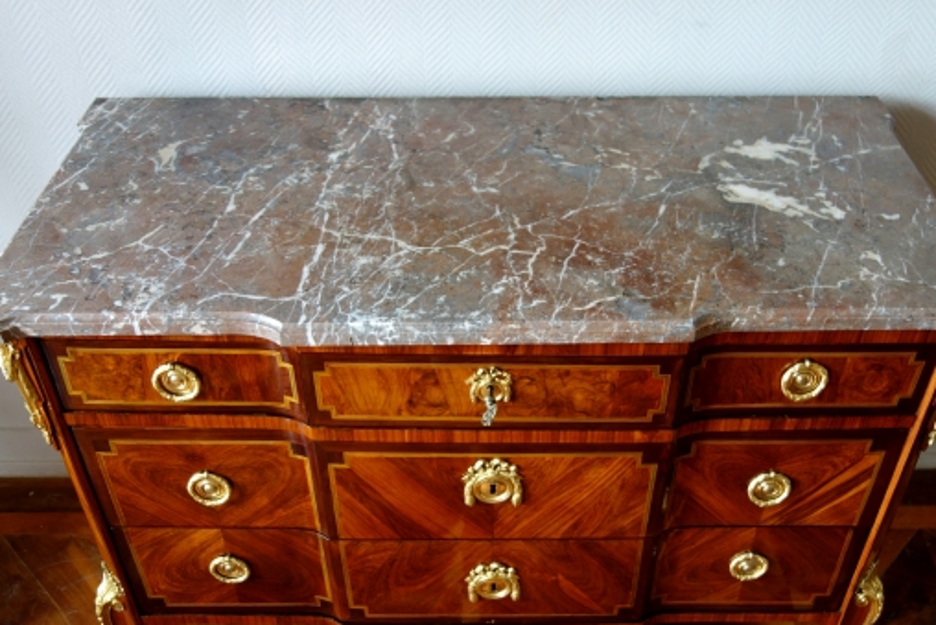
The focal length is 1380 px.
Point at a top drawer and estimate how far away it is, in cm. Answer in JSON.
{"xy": [474, 382], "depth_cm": 164.0}
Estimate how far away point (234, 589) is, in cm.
194.7
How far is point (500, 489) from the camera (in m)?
1.777
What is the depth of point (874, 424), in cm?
172.8
